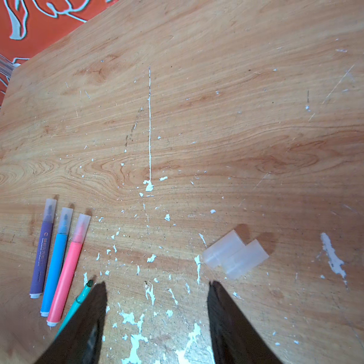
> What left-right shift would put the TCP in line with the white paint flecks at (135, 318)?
left 2.2 cm
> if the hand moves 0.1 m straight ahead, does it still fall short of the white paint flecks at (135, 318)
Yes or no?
no
